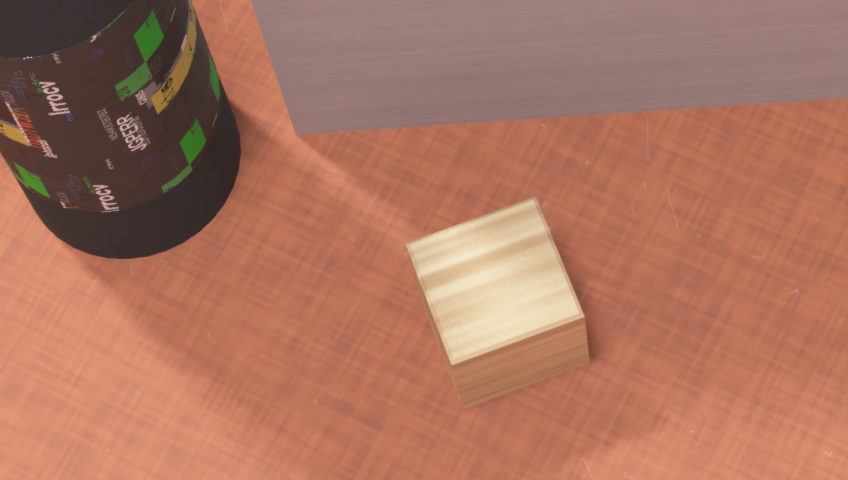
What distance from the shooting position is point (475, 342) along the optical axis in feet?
2.670

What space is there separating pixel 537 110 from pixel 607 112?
0.079ft

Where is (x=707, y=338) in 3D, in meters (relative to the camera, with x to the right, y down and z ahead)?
(0.093, 0.032, 0.854)

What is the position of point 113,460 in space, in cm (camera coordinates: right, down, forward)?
(-10.2, 7.2, 85.8)

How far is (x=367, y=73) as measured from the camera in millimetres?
857

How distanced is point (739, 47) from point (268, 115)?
166 millimetres

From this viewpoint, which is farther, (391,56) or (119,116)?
(391,56)

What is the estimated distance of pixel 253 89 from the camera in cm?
90.6

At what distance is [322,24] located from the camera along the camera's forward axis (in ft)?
2.705

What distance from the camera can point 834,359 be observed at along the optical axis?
2.779ft

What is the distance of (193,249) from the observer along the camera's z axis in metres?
0.884

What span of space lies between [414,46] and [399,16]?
0.069 ft

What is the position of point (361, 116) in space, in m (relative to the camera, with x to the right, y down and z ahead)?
(-0.021, -0.042, 0.886)

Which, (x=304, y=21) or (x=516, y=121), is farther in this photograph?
(x=516, y=121)

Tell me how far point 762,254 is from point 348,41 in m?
0.155

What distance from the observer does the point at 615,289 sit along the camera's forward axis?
864 millimetres

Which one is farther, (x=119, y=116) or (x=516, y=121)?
(x=516, y=121)

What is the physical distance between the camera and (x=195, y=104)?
82.9 cm

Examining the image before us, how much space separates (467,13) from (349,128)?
3.55 inches

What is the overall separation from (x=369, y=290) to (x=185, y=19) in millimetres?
124

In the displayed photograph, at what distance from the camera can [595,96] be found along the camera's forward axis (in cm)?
87.7
